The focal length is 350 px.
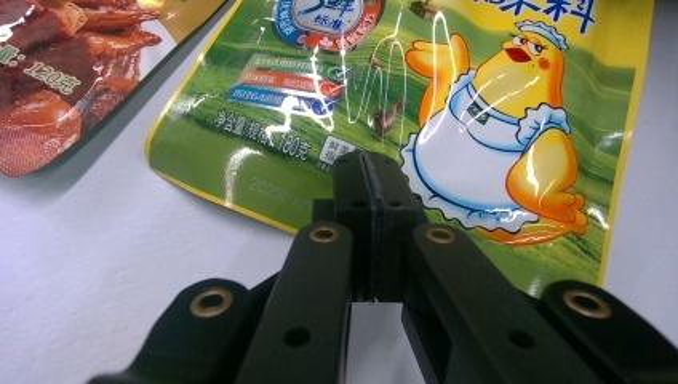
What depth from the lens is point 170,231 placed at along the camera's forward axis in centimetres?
11.0

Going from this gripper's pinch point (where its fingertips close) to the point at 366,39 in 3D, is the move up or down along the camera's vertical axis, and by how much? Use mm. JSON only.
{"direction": "up", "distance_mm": 54}

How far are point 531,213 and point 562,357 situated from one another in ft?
0.21

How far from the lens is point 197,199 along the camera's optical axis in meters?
0.12

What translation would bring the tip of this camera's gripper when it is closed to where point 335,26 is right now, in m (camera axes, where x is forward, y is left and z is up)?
(0.009, 0.011, 0.060)

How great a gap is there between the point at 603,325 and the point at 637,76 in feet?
0.37

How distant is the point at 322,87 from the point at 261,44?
30 millimetres

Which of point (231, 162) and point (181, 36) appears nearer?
point (231, 162)

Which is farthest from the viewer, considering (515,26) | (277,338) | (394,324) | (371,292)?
(515,26)

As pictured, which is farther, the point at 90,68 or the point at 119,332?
the point at 90,68

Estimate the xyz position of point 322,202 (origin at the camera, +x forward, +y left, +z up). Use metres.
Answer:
(0.089, 0.004, -0.003)

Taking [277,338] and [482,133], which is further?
[482,133]

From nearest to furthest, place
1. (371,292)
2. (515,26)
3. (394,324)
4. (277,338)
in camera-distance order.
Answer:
(277,338) < (371,292) < (394,324) < (515,26)

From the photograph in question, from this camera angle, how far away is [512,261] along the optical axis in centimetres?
9.5

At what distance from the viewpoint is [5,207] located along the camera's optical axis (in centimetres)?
11.0

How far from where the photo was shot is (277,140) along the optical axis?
106mm

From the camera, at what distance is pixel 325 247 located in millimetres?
68

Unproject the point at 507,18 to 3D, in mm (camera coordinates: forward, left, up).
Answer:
(127, -62, 64)

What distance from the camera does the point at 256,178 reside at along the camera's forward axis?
0.11m

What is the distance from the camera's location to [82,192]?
11.4cm

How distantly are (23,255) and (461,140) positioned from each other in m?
0.14

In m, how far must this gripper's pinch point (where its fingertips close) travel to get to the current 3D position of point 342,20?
0.06

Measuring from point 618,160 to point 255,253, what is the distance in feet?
0.40

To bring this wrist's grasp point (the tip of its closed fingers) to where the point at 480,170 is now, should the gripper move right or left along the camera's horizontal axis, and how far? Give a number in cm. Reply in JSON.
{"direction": "right", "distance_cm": 3.3}

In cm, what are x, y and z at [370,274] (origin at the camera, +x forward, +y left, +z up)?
(8.0, -0.7, -1.9)

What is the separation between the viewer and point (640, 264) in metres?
0.12

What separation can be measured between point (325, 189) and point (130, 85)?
0.283 ft
